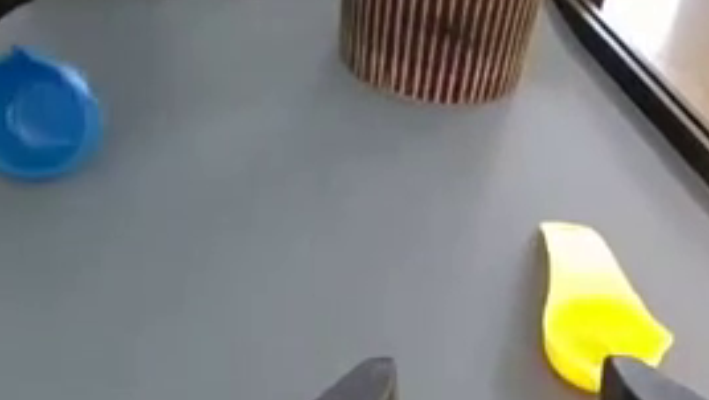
Query: Which is more close to camera, point <205, 88> or the cup at <25, 115>?
Result: the cup at <25, 115>
Query: Tell me how far into the scene point <546, 96> sits, measured from the camera.
Result: around 59 cm
Query: What distance is point <242, 80> from the camera at?
Result: around 56 cm
Query: Calculate the distance from the cup at <25, 115> to point <546, 96>.
Result: around 32 cm
Query: How far is point <130, 6> from where the picture was taken?
Result: around 63 cm
Query: Report the depth value at point <167, 287>.
Result: around 41 cm
